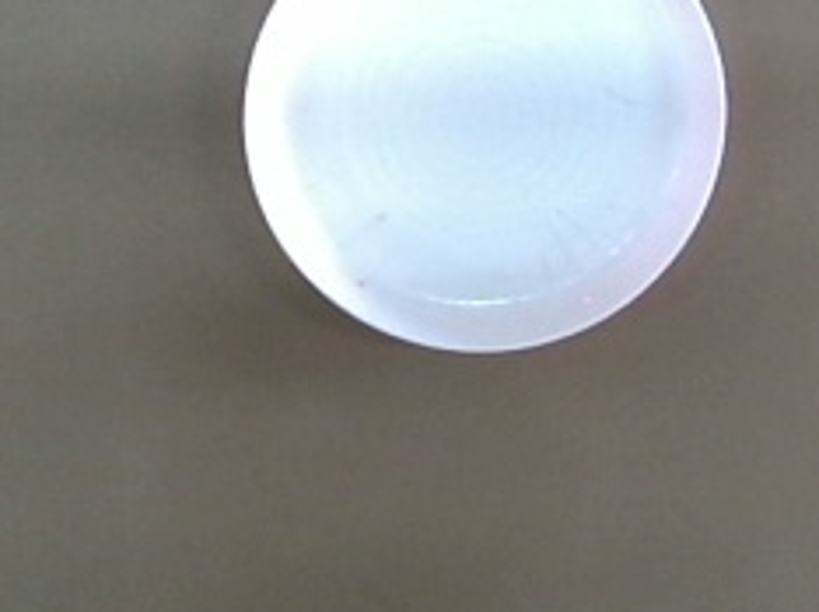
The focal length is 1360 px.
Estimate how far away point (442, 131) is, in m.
0.535
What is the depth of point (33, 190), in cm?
53.3
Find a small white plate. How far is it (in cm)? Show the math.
Position in the image: (484, 68)
Endpoints: (269, 222), (698, 8)
Span in pixels = sqrt((698 - 269)^2 + (222 - 8)^2) = 479 px
True span ≈ 18.5 cm
Distance = focal length * true span / span in pixels = 1360 * 18.5 / 479 = 52.5 cm
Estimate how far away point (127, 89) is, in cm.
52.7
